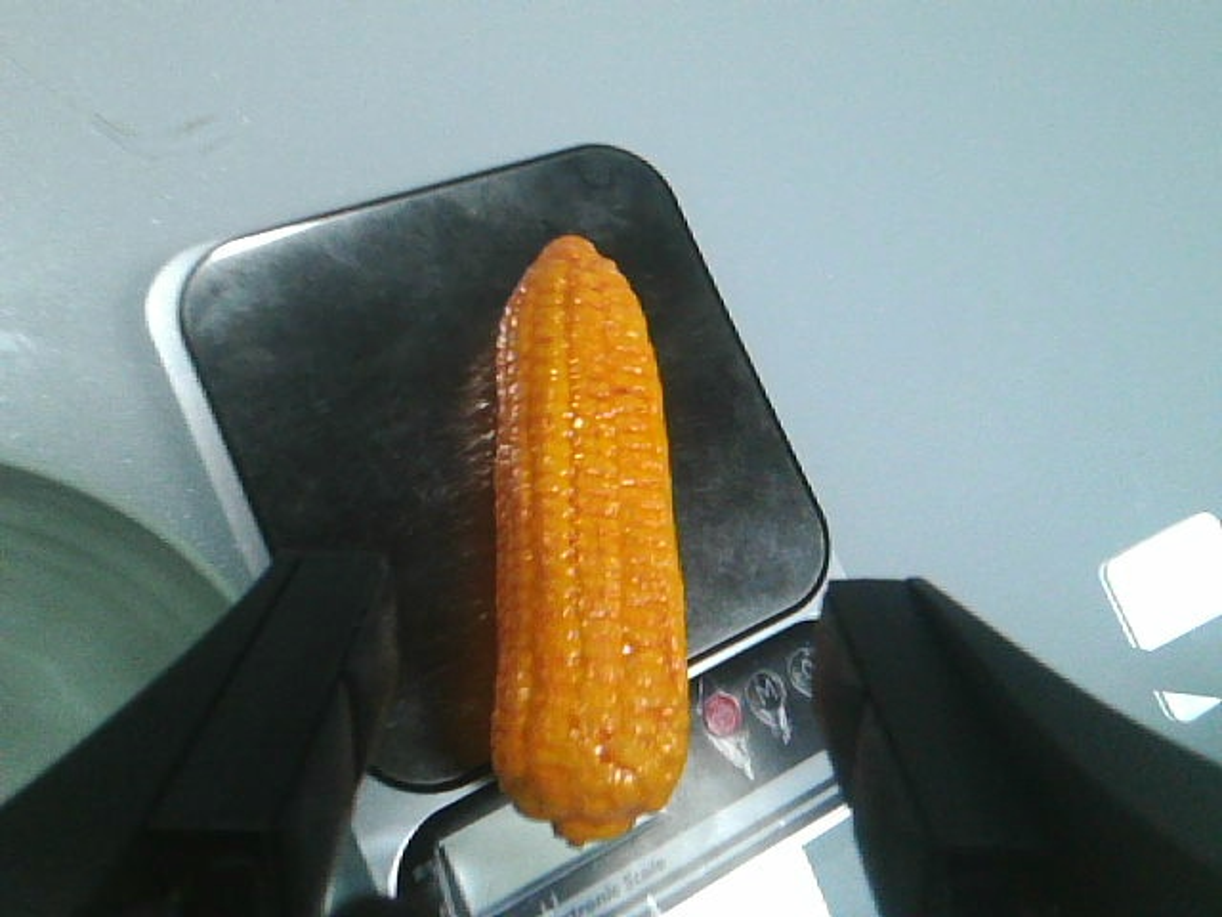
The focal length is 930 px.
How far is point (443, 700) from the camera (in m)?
0.216
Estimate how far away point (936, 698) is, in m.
0.089
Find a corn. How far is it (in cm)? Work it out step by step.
Pixel: (587, 526)
Endpoints: (589, 241), (589, 843)
Size in the image = 843 − 241 = 602 px
Actual size ≈ 13.3 cm
Distance = focal length × actual size ÷ size in the image = 930 × 13.3 ÷ 602 = 20.5 cm
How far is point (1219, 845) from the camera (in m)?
0.063
